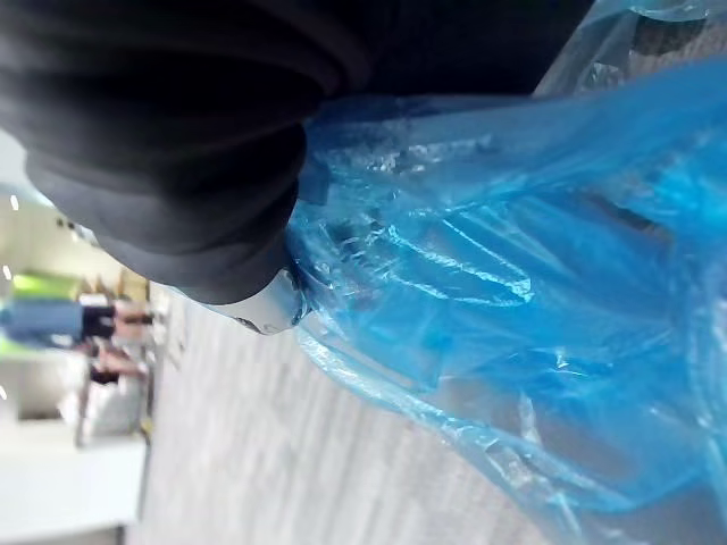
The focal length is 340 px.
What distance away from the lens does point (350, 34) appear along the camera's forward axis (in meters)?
0.114

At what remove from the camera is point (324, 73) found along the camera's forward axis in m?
0.122

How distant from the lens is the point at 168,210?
12.5 centimetres
